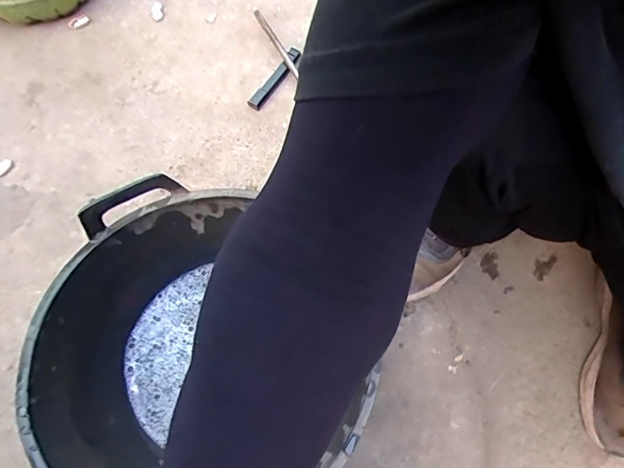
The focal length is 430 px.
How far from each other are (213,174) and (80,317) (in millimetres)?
284

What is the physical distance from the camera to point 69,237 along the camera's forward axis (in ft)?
2.327

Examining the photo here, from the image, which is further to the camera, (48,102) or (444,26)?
(48,102)

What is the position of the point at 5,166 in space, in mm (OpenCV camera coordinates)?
(-459, -103, 751)

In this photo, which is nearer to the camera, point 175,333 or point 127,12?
point 175,333

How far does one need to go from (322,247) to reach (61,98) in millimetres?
801

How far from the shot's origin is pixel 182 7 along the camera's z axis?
0.883 m

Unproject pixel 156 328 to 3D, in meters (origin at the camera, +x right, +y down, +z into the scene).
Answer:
(-0.202, 0.127, 0.616)

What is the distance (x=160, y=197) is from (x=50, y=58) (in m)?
0.469

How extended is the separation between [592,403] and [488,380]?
14.0cm

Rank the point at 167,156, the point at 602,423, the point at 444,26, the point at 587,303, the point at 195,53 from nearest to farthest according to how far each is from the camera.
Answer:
the point at 444,26 < the point at 602,423 < the point at 587,303 < the point at 167,156 < the point at 195,53

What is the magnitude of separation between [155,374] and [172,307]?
88 mm

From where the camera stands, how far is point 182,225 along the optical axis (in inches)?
23.56

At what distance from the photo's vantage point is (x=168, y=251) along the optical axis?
2.011ft

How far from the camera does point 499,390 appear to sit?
1.875 ft

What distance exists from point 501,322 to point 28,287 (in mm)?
678

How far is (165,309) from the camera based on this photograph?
0.623m

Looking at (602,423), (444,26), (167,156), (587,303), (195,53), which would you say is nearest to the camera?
(444,26)

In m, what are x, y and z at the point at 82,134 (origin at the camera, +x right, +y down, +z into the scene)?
(-0.364, -0.162, 0.779)

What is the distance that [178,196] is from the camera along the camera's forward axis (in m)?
0.562

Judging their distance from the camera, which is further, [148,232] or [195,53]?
[195,53]

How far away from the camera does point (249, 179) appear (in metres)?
0.719

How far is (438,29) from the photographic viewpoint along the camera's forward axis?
0.518 ft
